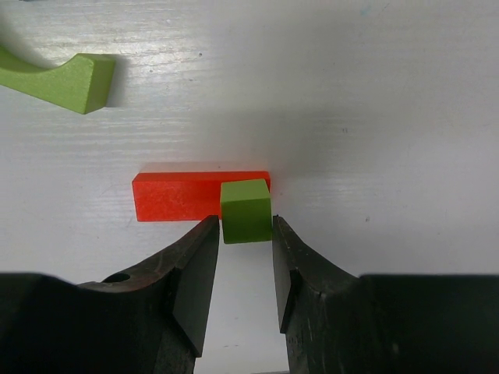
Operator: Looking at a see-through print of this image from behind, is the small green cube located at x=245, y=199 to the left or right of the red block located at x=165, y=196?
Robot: Left.
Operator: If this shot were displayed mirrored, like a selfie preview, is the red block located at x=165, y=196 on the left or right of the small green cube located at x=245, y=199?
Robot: Right.
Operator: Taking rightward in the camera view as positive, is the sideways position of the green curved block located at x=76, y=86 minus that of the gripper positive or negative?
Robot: Negative.
